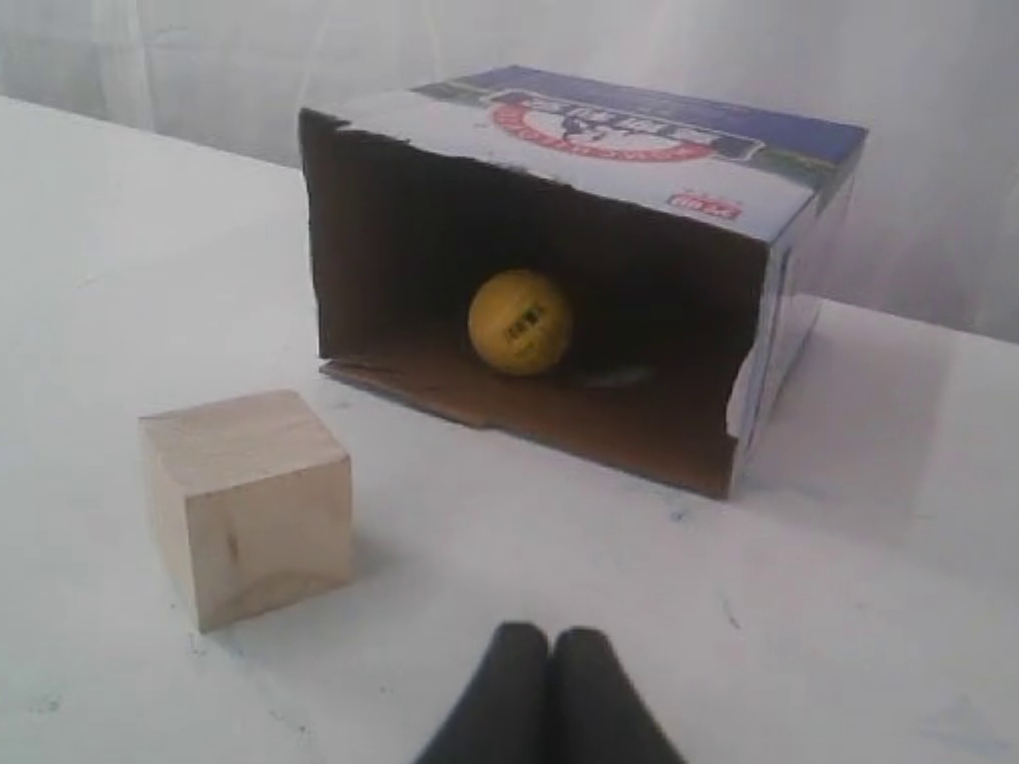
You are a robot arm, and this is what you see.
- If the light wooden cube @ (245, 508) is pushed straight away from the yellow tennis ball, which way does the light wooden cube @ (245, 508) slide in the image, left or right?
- Left
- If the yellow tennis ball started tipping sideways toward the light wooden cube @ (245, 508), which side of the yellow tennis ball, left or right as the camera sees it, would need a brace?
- Left
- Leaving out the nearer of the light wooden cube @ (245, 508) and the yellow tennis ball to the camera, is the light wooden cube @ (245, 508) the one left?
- No
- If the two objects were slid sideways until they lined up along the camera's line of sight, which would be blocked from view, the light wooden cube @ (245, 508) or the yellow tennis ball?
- The yellow tennis ball
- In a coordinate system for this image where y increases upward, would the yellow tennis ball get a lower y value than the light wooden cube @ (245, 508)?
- No
